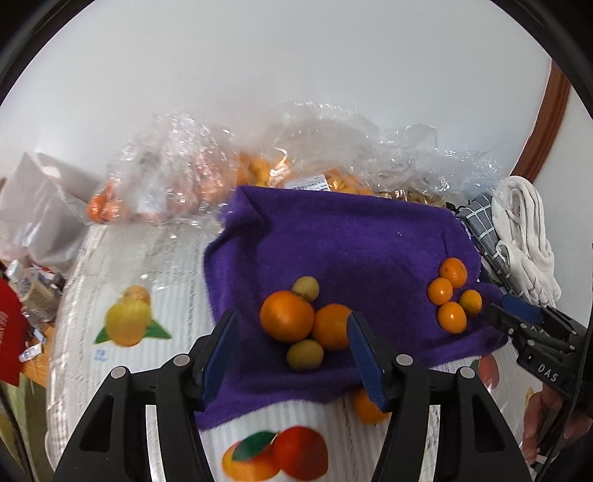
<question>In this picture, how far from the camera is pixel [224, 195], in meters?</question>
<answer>0.238m</answer>
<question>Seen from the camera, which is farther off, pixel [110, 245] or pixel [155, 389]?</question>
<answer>Pixel [110, 245]</answer>
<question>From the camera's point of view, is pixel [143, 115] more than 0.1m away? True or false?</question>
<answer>True</answer>
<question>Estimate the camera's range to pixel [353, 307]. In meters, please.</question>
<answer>0.213m</answer>
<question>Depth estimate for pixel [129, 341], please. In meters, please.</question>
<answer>0.159m</answer>
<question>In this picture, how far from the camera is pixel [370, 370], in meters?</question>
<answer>0.076m</answer>
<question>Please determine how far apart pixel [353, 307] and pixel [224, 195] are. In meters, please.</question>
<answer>0.180m</answer>
